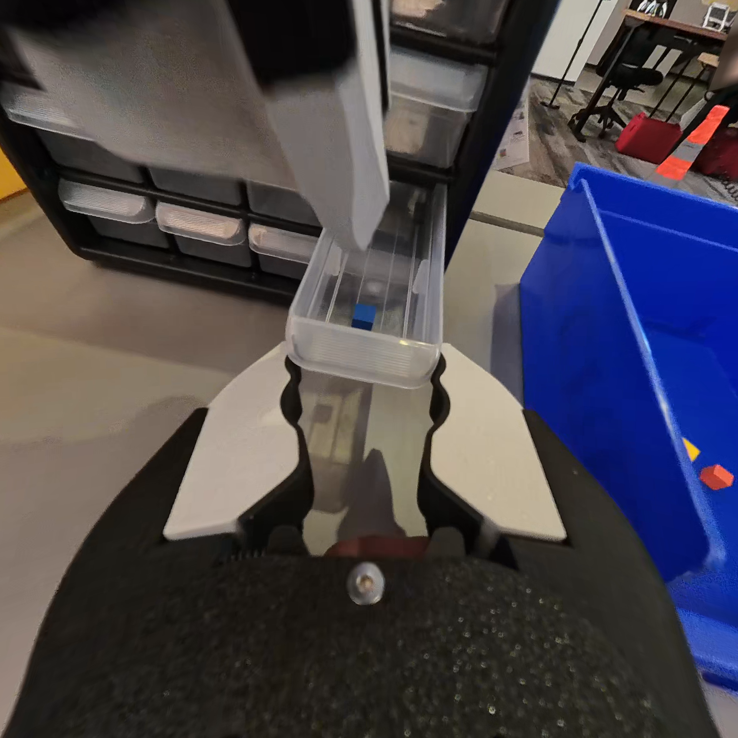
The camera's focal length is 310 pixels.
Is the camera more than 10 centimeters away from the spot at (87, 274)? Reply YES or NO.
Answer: YES
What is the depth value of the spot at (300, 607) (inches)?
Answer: Approximately 1.8 inches
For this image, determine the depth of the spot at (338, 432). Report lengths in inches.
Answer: Approximately 7.5 inches
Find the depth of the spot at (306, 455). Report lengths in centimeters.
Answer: Approximately 7.5 centimeters
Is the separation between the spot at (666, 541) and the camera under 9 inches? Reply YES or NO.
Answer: YES
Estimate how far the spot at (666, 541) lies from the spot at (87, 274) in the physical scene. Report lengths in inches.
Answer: Approximately 13.8 inches
